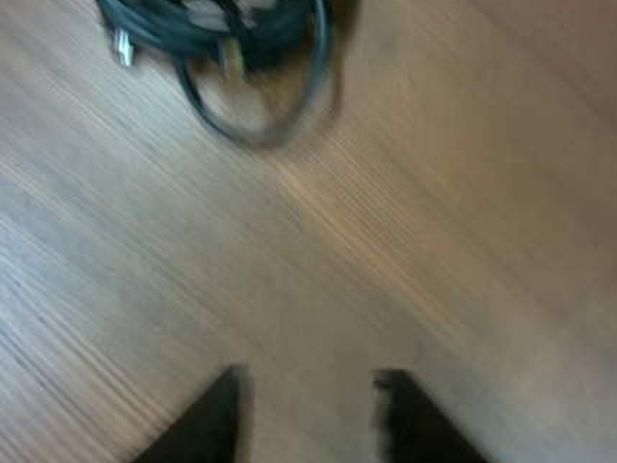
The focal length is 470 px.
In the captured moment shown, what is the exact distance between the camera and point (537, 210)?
0.244 metres

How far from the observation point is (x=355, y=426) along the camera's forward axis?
24.6cm

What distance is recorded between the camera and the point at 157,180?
236mm

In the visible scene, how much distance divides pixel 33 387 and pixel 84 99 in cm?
14.8

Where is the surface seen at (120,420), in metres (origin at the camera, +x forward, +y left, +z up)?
(0.242, 0.097, -0.097)

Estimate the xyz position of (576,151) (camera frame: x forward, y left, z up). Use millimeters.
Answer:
(243, -143, 43)

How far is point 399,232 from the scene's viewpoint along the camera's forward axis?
0.793ft

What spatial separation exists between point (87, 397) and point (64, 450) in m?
0.030

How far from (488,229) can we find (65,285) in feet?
0.719

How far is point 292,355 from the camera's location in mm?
243

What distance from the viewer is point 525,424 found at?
0.819 ft

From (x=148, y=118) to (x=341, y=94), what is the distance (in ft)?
0.320

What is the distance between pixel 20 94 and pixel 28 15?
0.039 meters

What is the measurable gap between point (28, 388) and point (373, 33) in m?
0.252

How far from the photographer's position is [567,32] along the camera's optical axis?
24.0 cm

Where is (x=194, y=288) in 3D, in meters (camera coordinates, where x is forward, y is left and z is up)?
(0.240, 0.058, -0.029)

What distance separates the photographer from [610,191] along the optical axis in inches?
9.65

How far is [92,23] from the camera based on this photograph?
0.231 m
